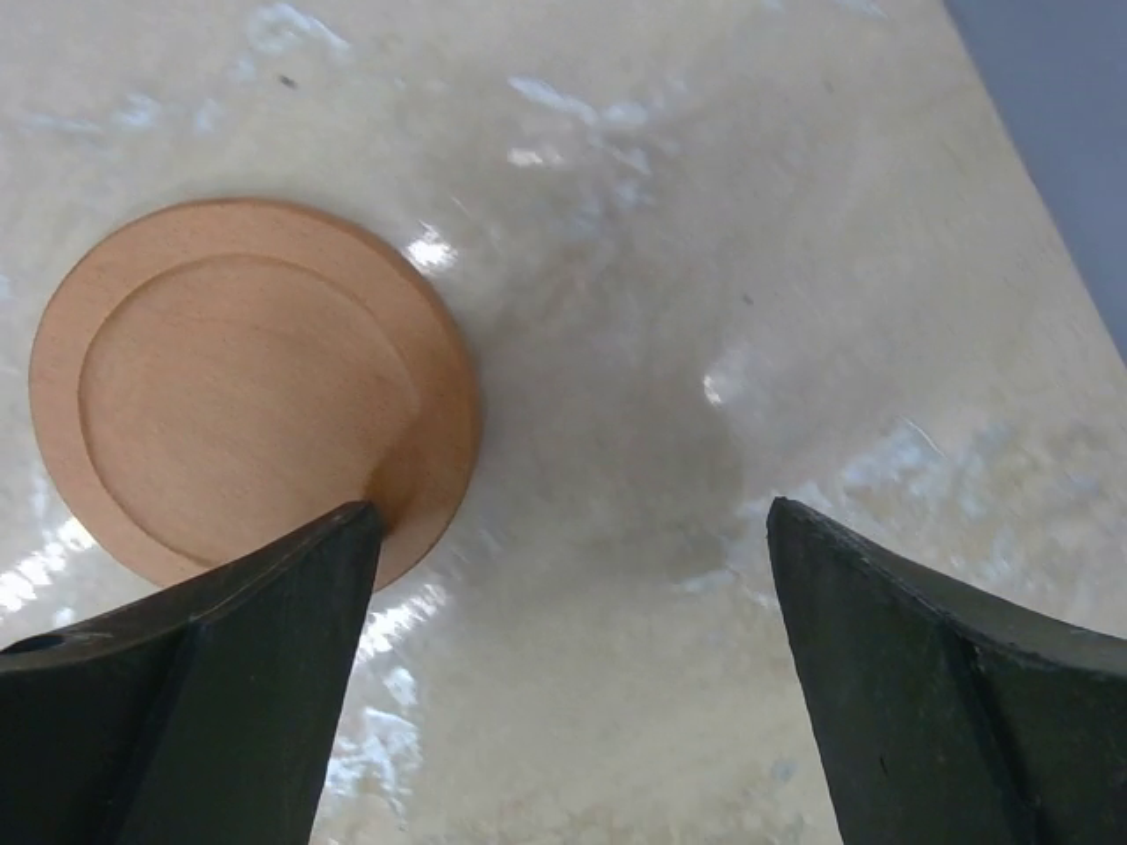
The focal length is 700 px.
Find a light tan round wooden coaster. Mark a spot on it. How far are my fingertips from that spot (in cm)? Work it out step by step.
Where the fingertips would meet: at (571, 516), depth ~ 14.9 cm
Light tan round wooden coaster: at (249, 368), depth ~ 14.7 cm
Forward = object depth - fingertip depth = 14.7 - 14.9 = -0.2 cm
Right of the fingertips ~ -6.9 cm
Down from the fingertips ~ -3.2 cm
Straight-line distance = sqrt(forward**2 + right**2 + down**2) = sqrt((-0.2)**2 + (-6.9)**2 + (-3.2)**2) = 7.6 cm
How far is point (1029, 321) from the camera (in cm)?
16.3
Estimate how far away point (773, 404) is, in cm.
16.2
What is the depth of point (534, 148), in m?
0.14
